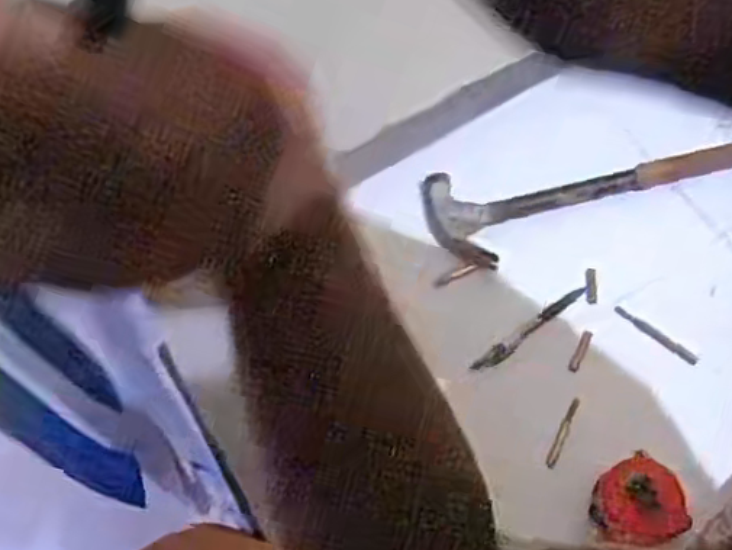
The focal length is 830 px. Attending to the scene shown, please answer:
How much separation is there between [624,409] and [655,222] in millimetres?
194

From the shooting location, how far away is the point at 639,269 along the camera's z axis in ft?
2.645

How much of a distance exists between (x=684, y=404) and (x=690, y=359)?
0.044m

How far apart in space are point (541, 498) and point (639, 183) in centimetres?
33.3

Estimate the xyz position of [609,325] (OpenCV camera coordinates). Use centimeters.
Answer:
(23.3, 4.8, 78.7)

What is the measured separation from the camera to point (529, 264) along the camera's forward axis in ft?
2.662

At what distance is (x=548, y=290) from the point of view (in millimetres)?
805

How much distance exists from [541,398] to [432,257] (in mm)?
172

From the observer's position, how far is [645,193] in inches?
32.76

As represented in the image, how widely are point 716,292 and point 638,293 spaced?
7.2 centimetres

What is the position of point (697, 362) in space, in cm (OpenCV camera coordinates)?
(30.9, 8.1, 76.5)

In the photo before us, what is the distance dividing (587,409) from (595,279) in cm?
13.1

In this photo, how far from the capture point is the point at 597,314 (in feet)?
2.605

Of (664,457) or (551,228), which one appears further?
(551,228)

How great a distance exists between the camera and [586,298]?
0.803m

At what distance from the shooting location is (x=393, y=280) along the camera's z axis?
2.711 feet

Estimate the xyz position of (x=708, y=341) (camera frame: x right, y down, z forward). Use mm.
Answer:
(320, 62, 769)

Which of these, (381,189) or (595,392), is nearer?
(595,392)

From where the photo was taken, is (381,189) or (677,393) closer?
(677,393)

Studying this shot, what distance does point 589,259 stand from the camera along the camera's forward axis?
0.814 metres

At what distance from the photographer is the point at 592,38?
0.321 meters
